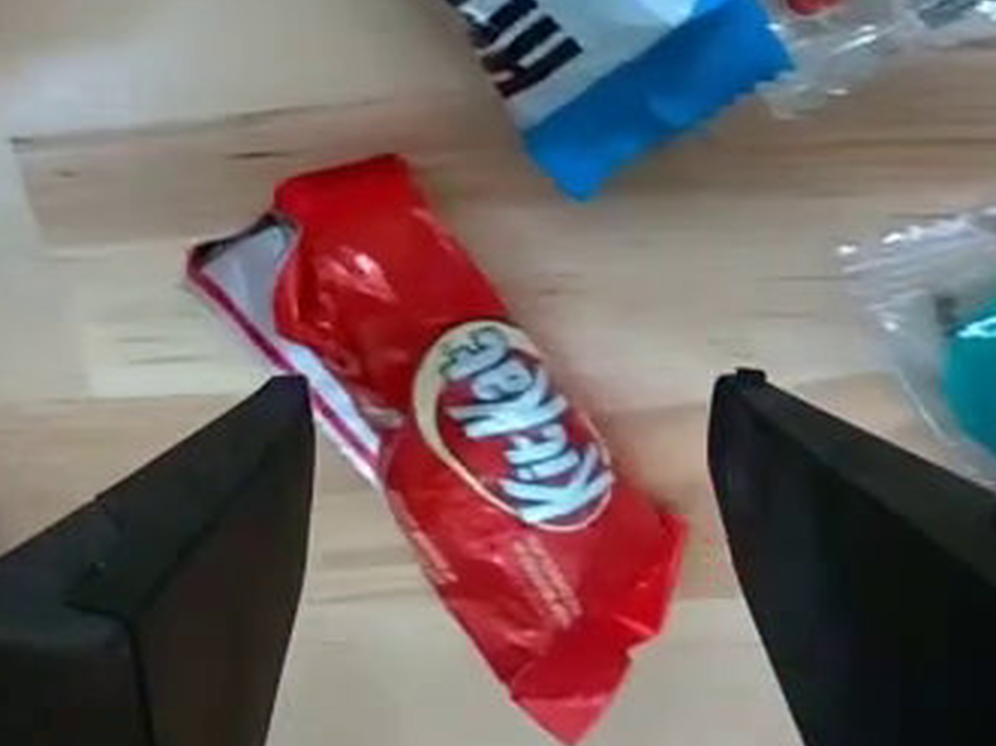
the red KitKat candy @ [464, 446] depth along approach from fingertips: 1.3 centimeters.
